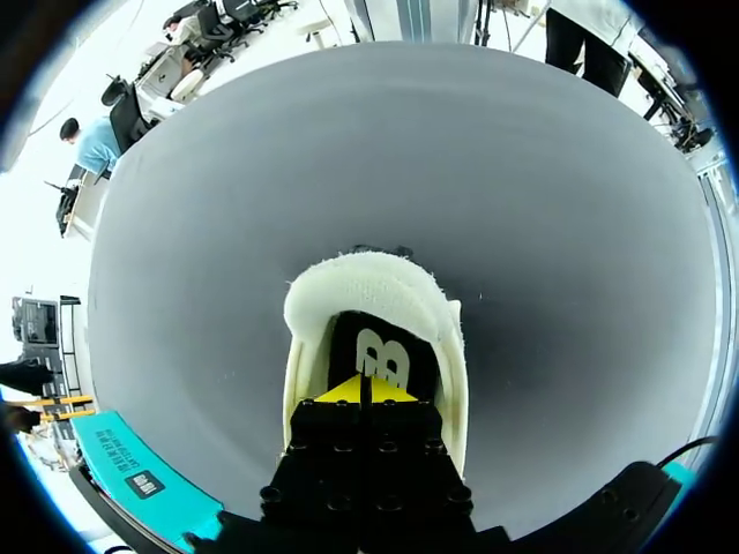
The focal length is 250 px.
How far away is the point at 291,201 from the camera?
0.197 m

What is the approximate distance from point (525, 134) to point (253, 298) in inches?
11.71

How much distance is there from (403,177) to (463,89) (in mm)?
142

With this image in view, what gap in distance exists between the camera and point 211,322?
200 millimetres

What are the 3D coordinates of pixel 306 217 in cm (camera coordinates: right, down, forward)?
(-5.0, -5.4, 19.2)

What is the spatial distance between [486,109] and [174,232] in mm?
379

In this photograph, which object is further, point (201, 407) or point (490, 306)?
point (201, 407)

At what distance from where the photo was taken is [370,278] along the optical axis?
0.062 metres

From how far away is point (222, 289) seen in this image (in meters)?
0.201

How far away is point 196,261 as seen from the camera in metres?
0.213

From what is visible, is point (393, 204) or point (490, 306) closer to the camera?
point (490, 306)

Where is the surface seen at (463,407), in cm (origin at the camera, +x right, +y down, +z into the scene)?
(3.8, 4.9, 8.2)

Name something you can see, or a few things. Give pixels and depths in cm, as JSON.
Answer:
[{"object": "fuzzy white collar", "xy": [370, 278], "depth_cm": 6.2}, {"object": "black insole", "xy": [383, 352], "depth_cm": 11.4}]

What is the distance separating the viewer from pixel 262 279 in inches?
7.60

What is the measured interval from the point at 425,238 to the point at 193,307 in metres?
0.234

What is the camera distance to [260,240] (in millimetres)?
198

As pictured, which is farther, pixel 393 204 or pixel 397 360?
pixel 393 204

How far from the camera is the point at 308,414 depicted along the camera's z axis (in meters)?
0.071
